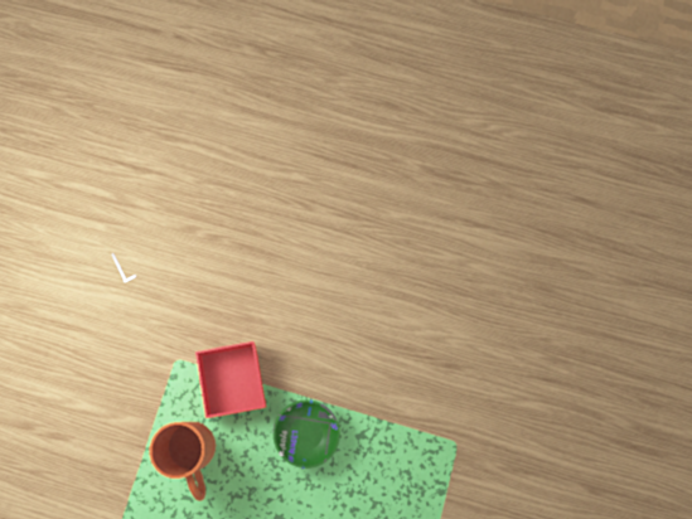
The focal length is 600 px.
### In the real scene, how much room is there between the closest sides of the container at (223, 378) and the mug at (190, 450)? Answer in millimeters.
12

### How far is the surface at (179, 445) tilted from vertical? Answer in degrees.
90

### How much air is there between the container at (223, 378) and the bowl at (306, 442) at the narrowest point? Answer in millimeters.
20

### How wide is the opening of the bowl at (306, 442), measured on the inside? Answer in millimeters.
85

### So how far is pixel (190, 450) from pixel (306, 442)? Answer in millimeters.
161

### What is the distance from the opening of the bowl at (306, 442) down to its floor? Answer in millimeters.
23

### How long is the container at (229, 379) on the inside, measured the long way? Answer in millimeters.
86

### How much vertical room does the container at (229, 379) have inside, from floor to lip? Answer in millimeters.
41

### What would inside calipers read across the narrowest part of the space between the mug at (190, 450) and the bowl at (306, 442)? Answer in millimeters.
81

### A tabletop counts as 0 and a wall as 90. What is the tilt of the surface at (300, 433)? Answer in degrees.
0

